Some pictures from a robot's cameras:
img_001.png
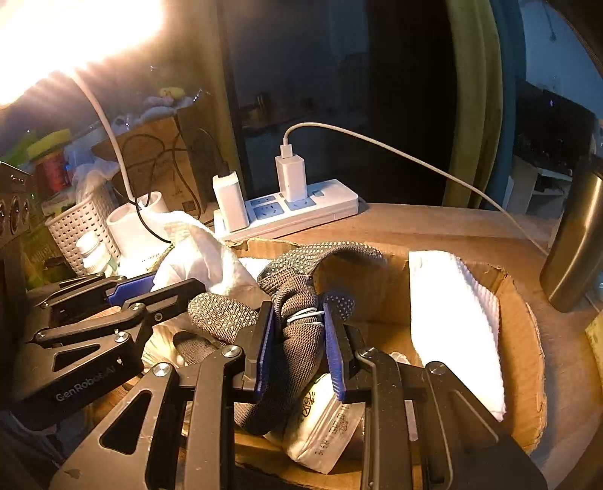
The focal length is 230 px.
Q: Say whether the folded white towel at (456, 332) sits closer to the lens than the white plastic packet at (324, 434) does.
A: No.
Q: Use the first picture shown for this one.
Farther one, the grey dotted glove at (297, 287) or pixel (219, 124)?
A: Pixel (219, 124).
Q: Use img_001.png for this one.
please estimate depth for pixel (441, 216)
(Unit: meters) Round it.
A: 0.28 metres.
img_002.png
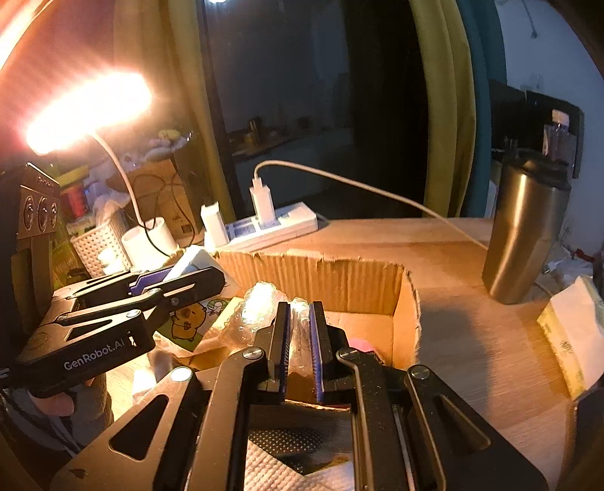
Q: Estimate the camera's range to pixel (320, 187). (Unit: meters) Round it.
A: 0.72 metres.
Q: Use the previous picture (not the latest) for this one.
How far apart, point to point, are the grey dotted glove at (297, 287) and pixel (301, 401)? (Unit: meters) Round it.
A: 0.06 metres.
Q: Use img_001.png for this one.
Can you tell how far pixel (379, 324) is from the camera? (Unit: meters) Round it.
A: 0.17 metres.
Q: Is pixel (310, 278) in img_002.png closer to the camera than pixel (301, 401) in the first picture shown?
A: No.
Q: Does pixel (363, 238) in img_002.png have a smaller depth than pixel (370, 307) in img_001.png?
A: No.
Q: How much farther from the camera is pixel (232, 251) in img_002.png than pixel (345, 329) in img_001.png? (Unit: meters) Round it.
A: 0.14 metres.
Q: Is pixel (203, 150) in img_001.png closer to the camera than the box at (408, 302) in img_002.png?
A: No.
